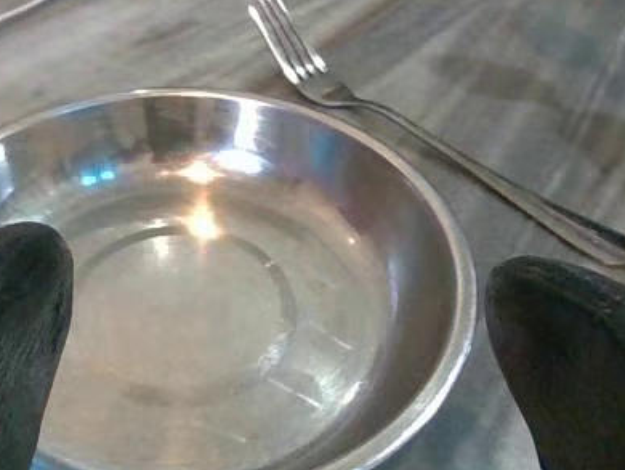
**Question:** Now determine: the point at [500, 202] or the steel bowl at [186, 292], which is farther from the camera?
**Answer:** That's the point at [500, 202].

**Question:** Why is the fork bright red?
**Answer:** It isn't red; it's silver-coloured.

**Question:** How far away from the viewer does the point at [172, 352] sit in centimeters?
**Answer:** Depth: 19.0cm.

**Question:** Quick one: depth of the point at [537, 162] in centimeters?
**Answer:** Somewhere near 28.7cm.

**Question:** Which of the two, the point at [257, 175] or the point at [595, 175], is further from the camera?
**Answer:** The point at [595, 175] is the farther one.

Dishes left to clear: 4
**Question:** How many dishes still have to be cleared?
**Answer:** There are 4 dishes left to clear.

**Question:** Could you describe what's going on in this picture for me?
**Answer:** A shiny metal bowl sits on a greyish, streaky surface, with a fork lying beside it. Two dark gripper fingers reach in from the left and right edges. Bright lights are reflected inside the bowl.

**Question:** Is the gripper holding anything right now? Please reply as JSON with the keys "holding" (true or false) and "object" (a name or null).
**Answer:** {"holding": false, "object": null}

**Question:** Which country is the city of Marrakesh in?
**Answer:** Marrakesh is in Morocco.

